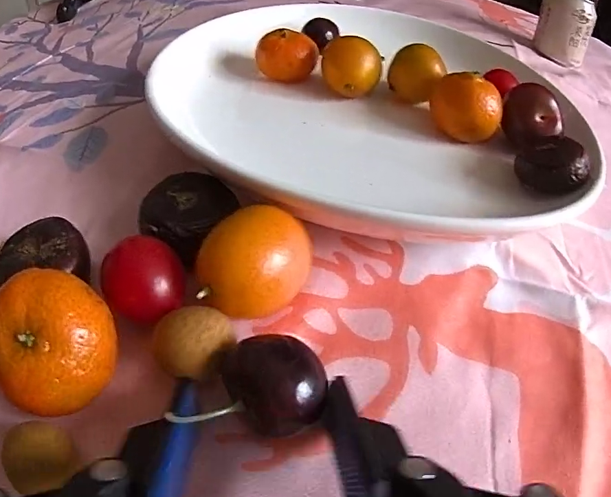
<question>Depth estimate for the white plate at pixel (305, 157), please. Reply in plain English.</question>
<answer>I'd estimate 19.7 centimetres.</answer>
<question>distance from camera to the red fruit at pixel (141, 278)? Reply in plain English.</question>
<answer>Maybe 12.5 centimetres.</answer>
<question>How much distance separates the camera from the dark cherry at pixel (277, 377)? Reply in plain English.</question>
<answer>Maybe 10.5 centimetres.</answer>
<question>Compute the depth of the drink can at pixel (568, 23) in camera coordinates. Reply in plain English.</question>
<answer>Approximately 34.7 centimetres.</answer>
